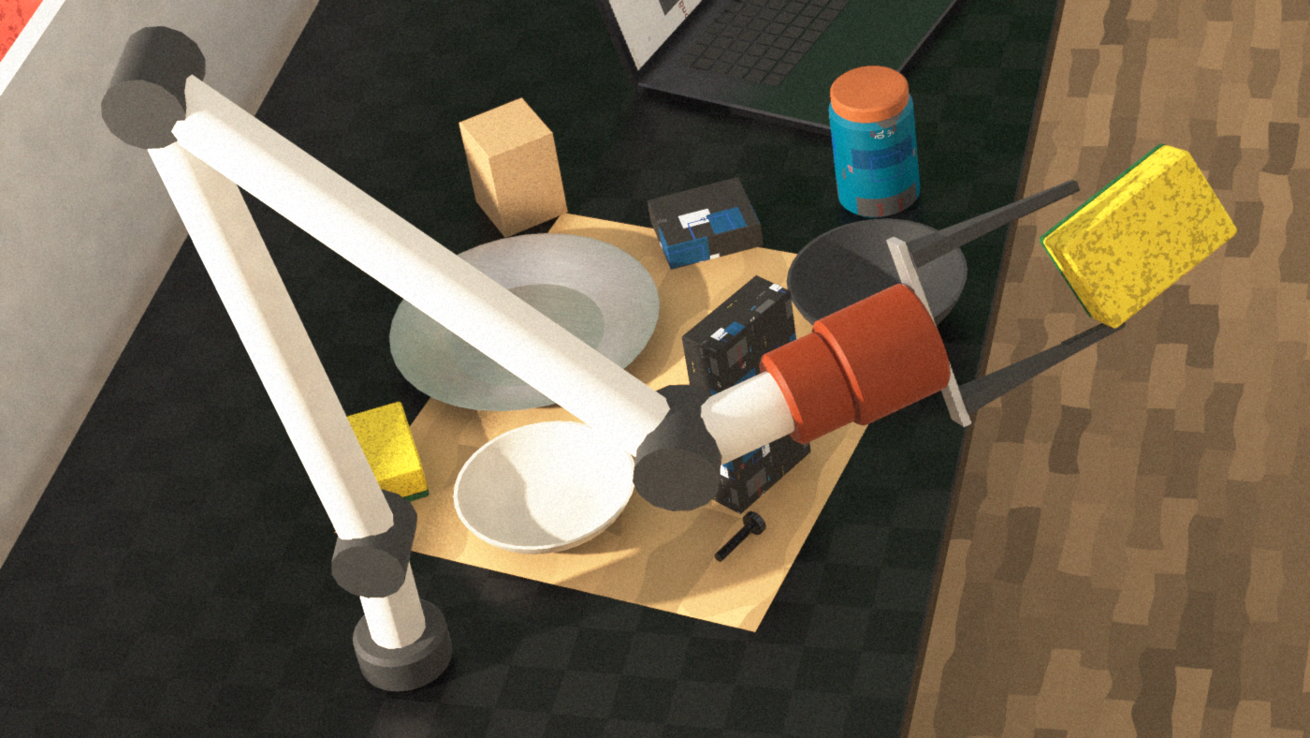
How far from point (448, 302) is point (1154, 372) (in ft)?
5.991

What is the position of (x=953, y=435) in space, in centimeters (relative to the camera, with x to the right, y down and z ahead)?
(23.9, 5.3, 218.4)

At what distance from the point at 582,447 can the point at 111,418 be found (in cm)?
43.0

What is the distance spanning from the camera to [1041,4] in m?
2.622

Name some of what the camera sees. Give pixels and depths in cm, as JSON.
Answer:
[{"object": "box", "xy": [514, 167], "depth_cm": 241.4}, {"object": "bolt", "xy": [749, 527], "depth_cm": 211.6}]

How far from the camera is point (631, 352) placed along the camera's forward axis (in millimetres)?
2283

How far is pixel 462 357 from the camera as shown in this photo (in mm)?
2331

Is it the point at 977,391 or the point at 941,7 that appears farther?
the point at 941,7

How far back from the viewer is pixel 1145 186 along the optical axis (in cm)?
173.0

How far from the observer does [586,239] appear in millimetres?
2404

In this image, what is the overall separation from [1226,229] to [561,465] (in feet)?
2.154

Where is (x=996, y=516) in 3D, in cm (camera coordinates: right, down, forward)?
(40.3, 17.4, 321.2)

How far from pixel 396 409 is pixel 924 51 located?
0.672 m

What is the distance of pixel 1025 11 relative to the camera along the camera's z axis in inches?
103.01

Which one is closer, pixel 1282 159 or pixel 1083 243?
pixel 1083 243

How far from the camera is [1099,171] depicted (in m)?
3.679

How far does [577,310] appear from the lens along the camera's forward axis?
235.8 centimetres

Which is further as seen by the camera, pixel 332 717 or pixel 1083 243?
pixel 332 717
